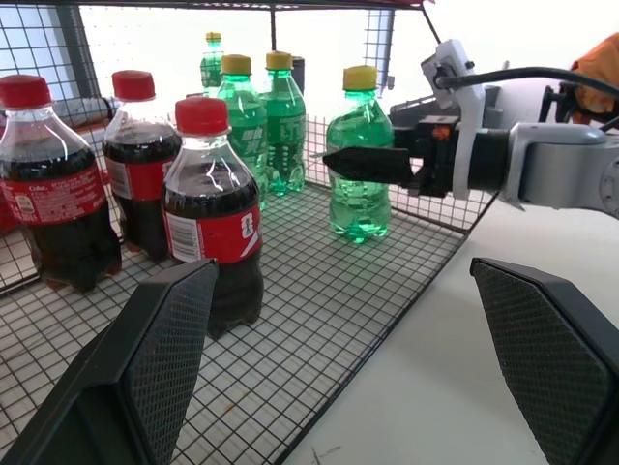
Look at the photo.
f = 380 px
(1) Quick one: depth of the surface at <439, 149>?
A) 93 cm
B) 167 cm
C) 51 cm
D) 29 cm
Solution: D
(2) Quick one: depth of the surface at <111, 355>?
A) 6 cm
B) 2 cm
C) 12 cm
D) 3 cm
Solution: A
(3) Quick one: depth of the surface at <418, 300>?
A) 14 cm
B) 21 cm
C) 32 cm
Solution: C
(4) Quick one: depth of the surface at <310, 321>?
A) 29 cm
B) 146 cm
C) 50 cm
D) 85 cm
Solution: A
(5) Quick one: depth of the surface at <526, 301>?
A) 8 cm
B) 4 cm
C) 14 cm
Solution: A
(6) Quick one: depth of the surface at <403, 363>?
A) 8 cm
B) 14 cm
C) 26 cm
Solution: C
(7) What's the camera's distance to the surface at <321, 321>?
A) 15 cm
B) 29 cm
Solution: B
